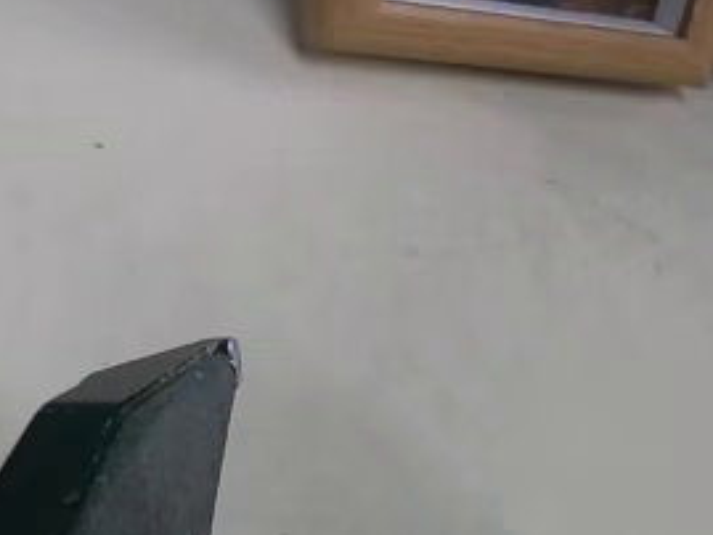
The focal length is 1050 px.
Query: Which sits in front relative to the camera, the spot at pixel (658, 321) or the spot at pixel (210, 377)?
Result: The spot at pixel (210, 377).
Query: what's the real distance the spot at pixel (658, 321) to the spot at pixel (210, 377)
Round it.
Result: 16 centimetres.
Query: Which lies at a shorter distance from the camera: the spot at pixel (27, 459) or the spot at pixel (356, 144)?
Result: The spot at pixel (27, 459).
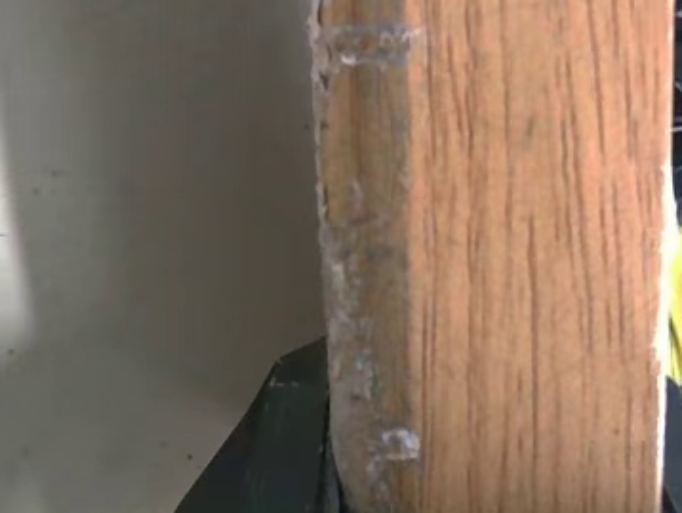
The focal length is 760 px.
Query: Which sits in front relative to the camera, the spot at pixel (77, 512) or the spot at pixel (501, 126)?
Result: The spot at pixel (501, 126).
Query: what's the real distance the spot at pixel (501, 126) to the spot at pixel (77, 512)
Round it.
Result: 8 centimetres.
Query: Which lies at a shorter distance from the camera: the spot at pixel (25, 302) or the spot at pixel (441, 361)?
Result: The spot at pixel (441, 361).
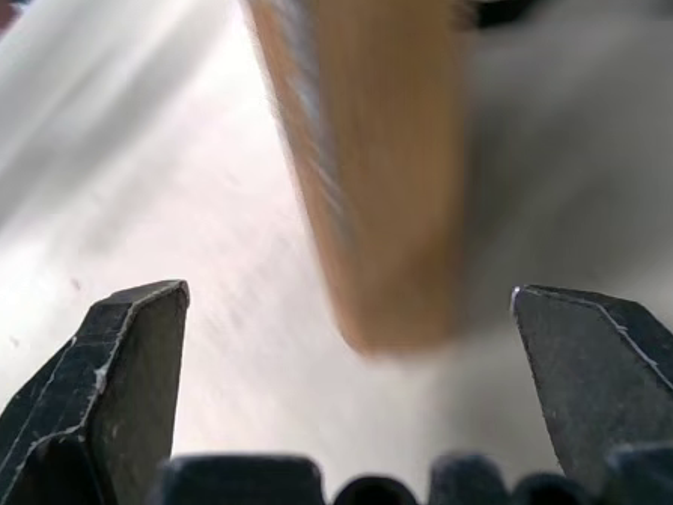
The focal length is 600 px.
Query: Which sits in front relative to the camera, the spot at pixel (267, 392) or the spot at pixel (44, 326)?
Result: The spot at pixel (267, 392).
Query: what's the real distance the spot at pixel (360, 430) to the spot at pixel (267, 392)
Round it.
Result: 3 centimetres.
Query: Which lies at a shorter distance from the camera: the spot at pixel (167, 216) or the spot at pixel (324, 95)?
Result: The spot at pixel (324, 95).
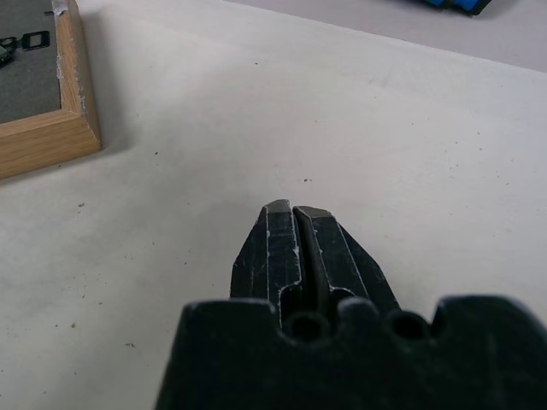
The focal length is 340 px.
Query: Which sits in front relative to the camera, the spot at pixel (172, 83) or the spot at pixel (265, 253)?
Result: The spot at pixel (265, 253).
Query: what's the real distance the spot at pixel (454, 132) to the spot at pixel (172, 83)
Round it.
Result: 15 centimetres.
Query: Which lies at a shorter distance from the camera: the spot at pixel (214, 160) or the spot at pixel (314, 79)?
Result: The spot at pixel (214, 160).
